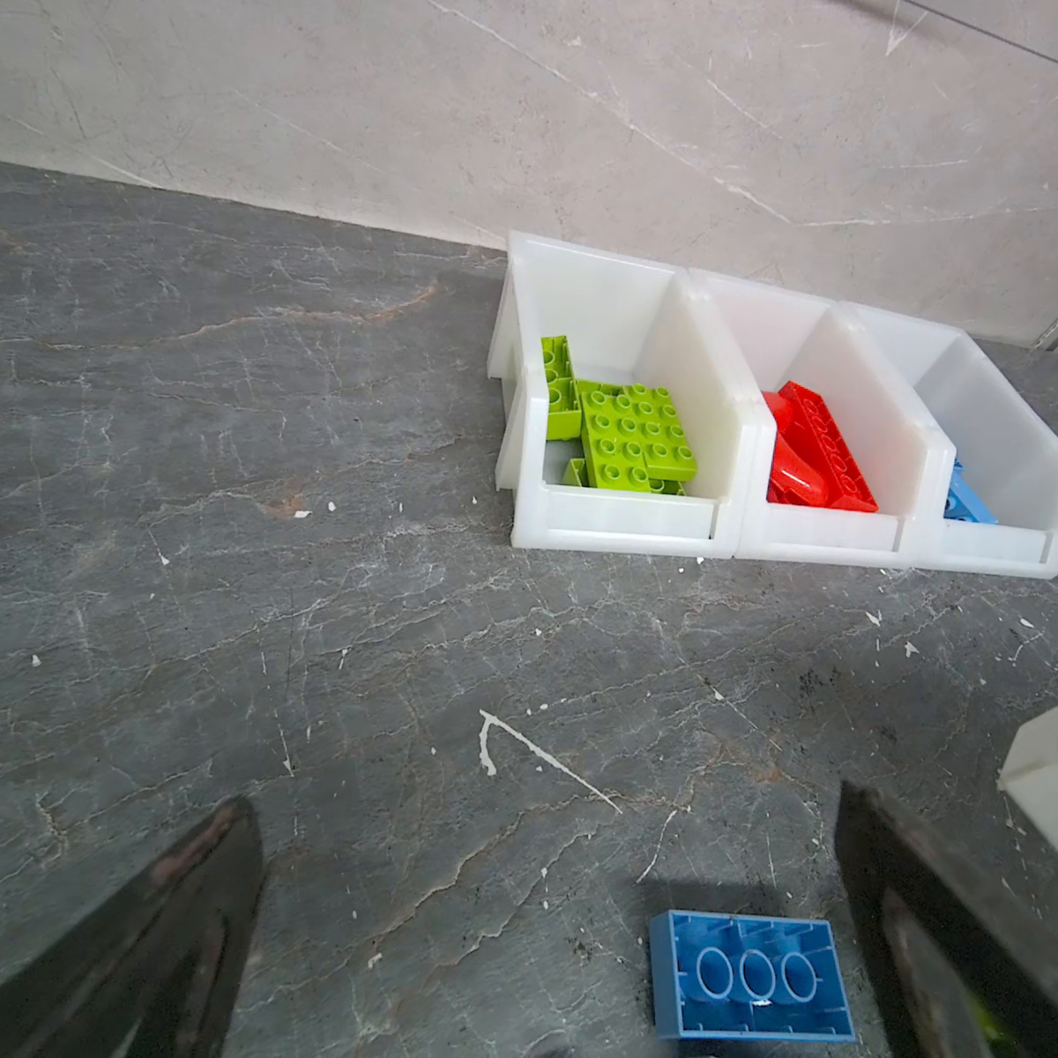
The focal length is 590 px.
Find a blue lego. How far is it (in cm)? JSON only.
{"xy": [744, 972], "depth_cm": 20.9}
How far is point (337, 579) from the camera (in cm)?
27.3
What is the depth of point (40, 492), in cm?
26.0
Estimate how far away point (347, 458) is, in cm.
31.7
